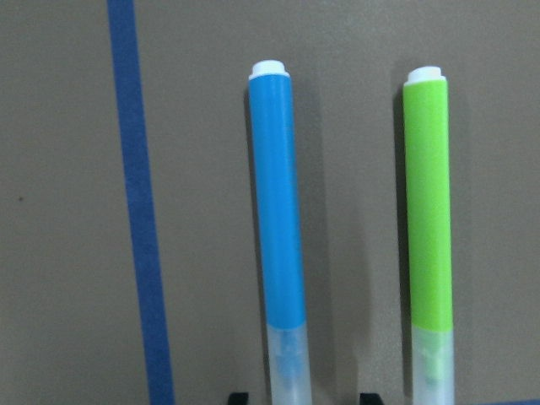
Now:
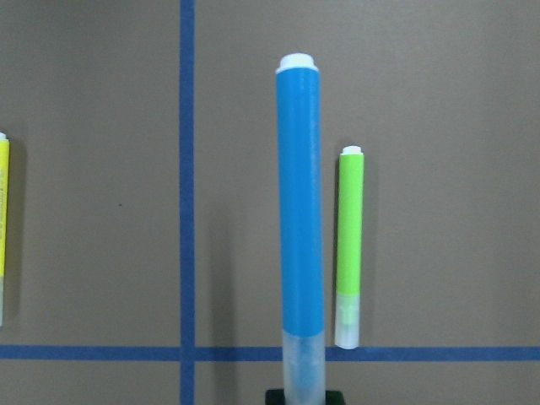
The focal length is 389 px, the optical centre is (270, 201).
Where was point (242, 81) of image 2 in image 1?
out of view
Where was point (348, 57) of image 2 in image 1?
out of view
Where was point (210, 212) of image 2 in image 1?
[183, 201]
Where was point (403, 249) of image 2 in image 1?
[516, 243]
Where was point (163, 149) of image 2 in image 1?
[89, 95]
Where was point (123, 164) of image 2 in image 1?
[20, 127]
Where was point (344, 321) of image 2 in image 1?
[430, 374]
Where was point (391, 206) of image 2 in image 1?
[495, 171]
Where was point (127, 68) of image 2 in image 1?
out of view
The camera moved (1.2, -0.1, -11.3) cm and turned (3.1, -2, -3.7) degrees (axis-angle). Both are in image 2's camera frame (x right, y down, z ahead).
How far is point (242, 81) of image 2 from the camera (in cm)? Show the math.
Same point in image 1: out of view, so can't triangulate
Depth ≈ 26.5 cm
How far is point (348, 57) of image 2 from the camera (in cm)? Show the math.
Same point in image 1: out of view, so can't triangulate
Depth ≈ 26.4 cm
